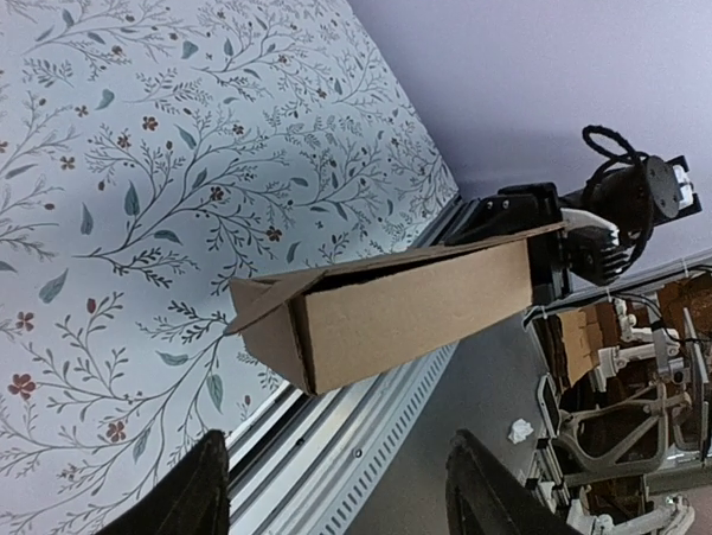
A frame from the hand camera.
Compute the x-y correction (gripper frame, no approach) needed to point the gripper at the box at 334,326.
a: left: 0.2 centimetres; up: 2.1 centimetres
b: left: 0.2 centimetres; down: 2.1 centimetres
b
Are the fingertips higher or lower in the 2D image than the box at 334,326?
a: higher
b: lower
b
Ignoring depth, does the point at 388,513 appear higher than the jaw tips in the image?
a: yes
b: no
b
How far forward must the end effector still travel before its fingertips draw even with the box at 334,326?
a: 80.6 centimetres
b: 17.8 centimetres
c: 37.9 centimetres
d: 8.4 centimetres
d
